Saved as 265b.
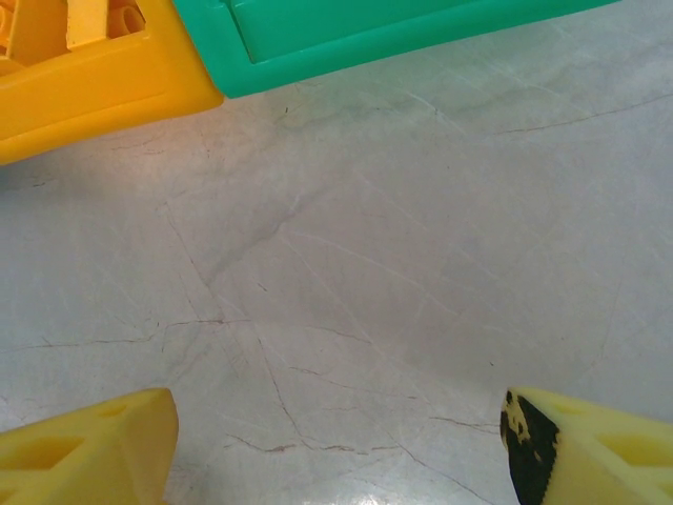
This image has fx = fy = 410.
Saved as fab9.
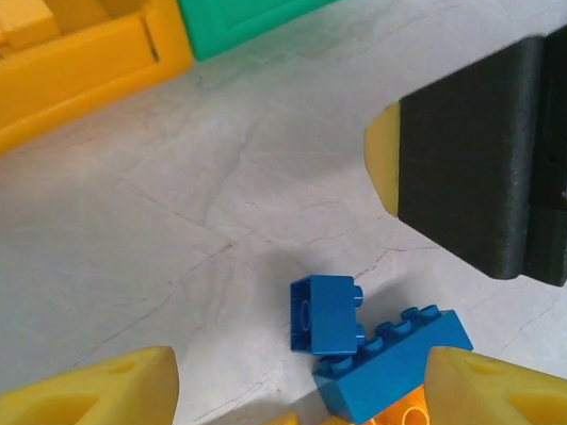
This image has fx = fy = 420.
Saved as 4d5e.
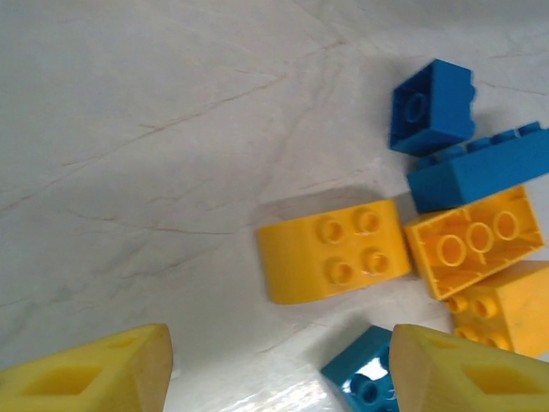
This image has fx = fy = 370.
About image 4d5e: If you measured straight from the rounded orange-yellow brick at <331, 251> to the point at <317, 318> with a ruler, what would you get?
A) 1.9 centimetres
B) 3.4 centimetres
B) 3.4 centimetres
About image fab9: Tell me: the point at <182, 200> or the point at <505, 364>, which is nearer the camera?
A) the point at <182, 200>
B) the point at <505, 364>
B) the point at <505, 364>
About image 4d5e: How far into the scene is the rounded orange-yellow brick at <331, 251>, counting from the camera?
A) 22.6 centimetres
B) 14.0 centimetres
B) 14.0 centimetres
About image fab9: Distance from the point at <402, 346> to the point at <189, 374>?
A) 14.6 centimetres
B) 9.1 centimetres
B) 9.1 centimetres
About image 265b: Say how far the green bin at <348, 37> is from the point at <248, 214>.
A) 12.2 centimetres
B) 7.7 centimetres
B) 7.7 centimetres
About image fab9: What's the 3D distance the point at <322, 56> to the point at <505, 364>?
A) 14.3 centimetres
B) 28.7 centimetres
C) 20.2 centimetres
C) 20.2 centimetres
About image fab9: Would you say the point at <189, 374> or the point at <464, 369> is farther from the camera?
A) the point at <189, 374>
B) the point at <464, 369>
A) the point at <189, 374>
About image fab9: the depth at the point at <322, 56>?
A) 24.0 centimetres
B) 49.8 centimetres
A) 24.0 centimetres
